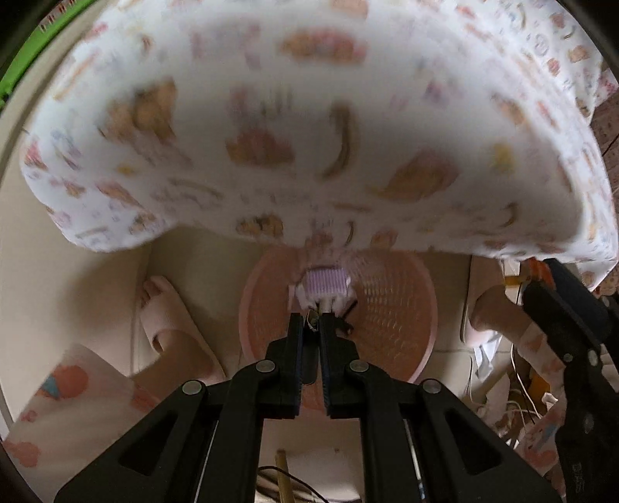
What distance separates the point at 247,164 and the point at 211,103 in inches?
1.03

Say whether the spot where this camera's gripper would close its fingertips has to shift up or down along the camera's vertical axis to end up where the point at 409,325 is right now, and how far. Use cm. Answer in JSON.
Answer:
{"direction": "down", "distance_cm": 6.3}

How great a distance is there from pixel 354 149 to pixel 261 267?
0.673 feet

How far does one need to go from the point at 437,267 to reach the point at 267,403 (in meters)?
0.527

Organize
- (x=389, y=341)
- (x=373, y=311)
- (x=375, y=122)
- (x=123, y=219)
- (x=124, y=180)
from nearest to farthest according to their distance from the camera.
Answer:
(x=375, y=122), (x=124, y=180), (x=123, y=219), (x=389, y=341), (x=373, y=311)

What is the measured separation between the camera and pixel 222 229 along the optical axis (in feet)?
0.570

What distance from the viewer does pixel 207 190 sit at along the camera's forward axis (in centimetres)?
12.0

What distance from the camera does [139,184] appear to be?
0.334 ft

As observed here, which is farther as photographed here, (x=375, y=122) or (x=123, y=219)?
(x=123, y=219)

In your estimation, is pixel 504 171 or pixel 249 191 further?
pixel 249 191

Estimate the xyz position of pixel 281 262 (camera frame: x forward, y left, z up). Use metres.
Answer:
(0.320, 0.035, -0.006)

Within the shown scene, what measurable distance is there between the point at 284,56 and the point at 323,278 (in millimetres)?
408

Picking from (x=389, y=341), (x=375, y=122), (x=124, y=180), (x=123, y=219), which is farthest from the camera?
(x=389, y=341)

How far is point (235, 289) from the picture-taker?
0.454 metres

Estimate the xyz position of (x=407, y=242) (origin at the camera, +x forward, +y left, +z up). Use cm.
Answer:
(19.6, -8.7, 1.4)

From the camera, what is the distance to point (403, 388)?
0.223 ft

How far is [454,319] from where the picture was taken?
483 millimetres

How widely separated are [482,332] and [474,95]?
58.7 cm

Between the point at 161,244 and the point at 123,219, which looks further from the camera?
the point at 161,244

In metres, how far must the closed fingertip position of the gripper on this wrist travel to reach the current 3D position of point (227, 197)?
0.086

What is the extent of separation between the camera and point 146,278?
1.429ft

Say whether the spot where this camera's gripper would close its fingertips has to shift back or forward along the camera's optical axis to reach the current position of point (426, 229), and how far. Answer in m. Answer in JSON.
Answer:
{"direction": "forward", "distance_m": 0.037}

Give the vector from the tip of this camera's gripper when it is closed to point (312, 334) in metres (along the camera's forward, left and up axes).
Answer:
(-0.018, -0.003, -0.003)

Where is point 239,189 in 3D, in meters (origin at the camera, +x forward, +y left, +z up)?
(0.117, 0.036, 0.036)

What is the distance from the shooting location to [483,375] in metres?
0.470

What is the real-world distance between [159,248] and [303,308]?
336mm

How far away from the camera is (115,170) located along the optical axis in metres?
0.078
